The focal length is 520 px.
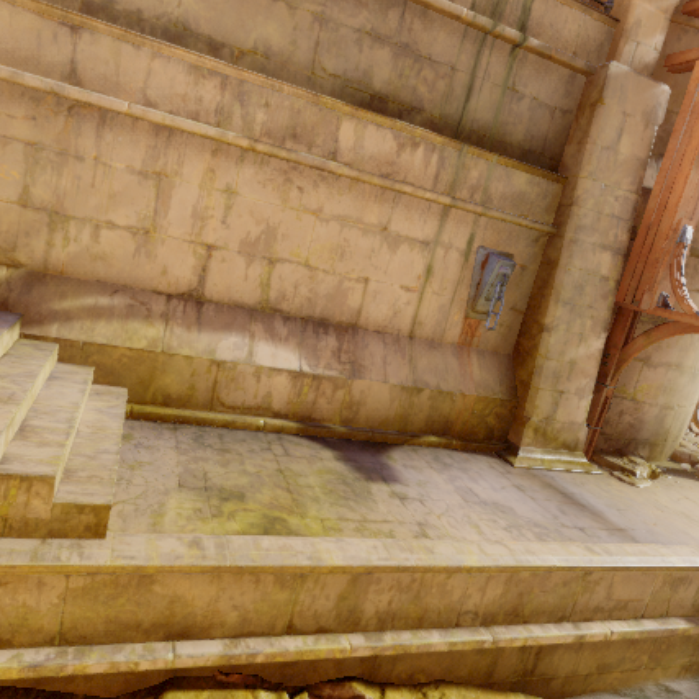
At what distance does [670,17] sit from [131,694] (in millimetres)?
9491

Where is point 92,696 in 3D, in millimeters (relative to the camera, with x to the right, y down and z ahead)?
(-1780, 2383, 3643)

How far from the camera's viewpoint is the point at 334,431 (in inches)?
250

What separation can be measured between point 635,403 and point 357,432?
4.63m

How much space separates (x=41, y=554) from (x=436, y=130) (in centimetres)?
596

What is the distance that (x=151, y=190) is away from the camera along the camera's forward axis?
5.38m

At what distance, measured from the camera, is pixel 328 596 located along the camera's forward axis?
13.5 ft

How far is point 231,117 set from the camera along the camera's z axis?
17.9 feet

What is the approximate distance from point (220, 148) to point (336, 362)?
276 cm

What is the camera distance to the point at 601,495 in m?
6.79

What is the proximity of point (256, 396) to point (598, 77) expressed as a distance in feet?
19.6

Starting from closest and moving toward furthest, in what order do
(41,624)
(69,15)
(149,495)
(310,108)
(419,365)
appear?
(41,624) < (149,495) < (69,15) < (310,108) < (419,365)

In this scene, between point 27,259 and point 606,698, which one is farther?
point 606,698

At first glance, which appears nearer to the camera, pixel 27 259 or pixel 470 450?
pixel 27 259

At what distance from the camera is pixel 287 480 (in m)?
5.07

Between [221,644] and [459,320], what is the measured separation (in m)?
4.80

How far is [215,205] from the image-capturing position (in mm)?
5648

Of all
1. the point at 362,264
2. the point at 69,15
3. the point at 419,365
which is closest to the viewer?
the point at 69,15

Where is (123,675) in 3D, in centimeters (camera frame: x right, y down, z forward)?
(-158, 226, 369)

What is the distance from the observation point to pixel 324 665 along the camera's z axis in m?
4.29

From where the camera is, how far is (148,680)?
376 centimetres

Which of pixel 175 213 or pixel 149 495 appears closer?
pixel 149 495

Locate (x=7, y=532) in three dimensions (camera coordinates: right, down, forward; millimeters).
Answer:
(-2188, 1162, 3303)
